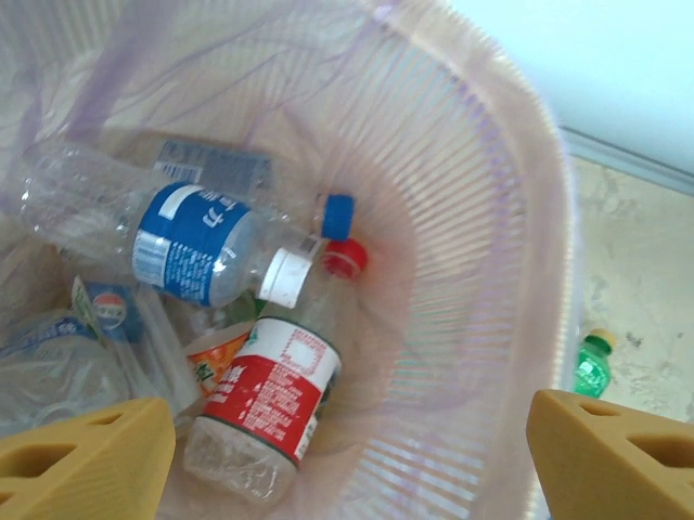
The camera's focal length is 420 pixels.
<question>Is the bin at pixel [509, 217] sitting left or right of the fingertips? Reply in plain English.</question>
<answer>That's right.</answer>
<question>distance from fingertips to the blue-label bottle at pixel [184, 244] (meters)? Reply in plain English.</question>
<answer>It measures 0.151 meters.</answer>
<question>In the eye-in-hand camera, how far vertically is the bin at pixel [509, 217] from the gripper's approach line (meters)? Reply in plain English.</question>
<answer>0.007 meters up in the wrist view.</answer>
